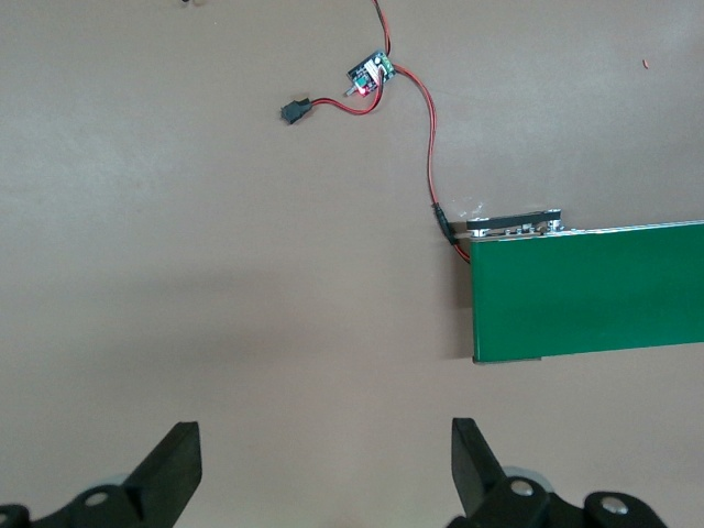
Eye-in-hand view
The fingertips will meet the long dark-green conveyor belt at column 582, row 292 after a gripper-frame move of 28.0 centimeters to the right, 0.5 centimeters up and 34.3 centimeters forward.
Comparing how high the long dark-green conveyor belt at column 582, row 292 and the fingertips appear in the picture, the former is higher.
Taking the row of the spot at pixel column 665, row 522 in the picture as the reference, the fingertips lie above it.
